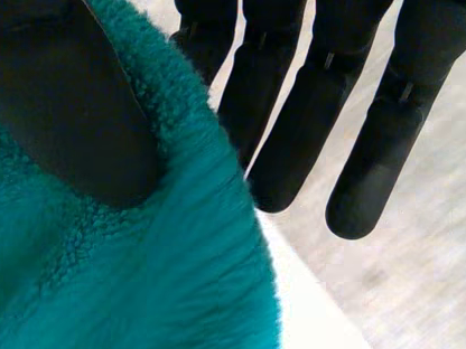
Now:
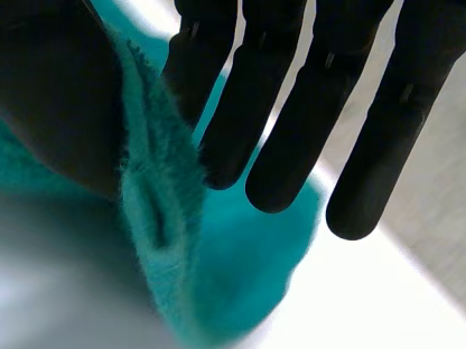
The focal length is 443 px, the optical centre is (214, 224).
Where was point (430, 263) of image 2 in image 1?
out of view
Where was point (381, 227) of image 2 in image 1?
out of view
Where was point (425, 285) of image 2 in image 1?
out of view
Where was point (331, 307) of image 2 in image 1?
out of view
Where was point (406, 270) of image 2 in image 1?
out of view
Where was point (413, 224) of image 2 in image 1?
out of view
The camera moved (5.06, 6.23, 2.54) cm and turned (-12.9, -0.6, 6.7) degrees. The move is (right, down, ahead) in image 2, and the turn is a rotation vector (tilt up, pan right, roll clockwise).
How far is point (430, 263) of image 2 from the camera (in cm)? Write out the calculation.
In image 1: out of view, so can't triangulate
Depth by eye: about 56.0 cm
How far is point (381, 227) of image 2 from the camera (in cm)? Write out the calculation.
In image 1: out of view, so can't triangulate
Depth by eye: about 57.6 cm
